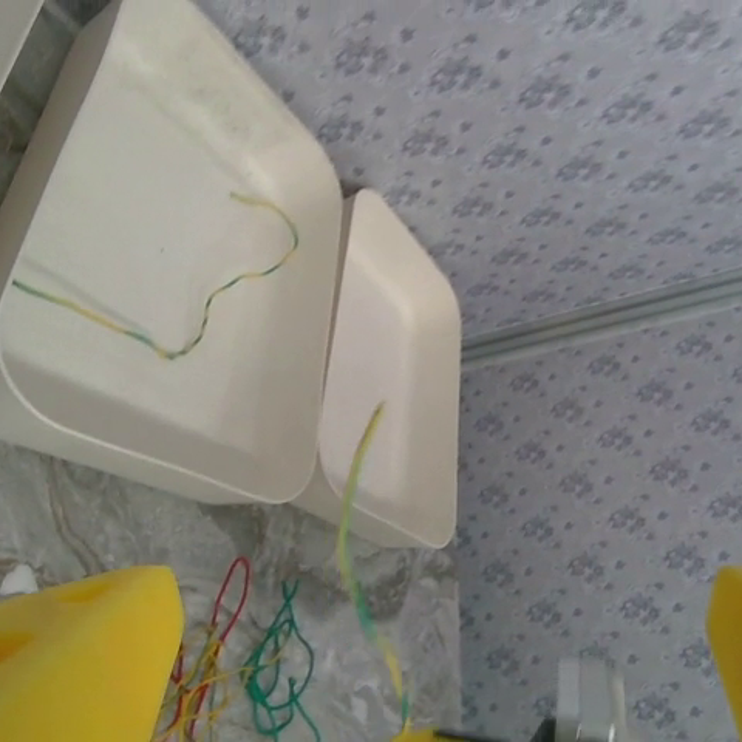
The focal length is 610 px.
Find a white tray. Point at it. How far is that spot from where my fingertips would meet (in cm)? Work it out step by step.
Where the fingertips would meet: at (442, 600), depth ≈ 9.3 cm
White tray: at (119, 220), depth ≈ 46.0 cm
Ahead = object depth − fingertip depth = 46.0 − 9.3 = 36.7 cm
Right of the fingertips ≈ -24.1 cm
Down from the fingertips ≈ -15.1 cm
Distance = √(ahead² + right² + down²) = √(36.7² + (-24.1)² + (-15.1)²) = 46.4 cm
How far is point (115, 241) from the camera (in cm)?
45.2
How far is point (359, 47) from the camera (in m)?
0.524
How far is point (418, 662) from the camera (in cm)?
70.6
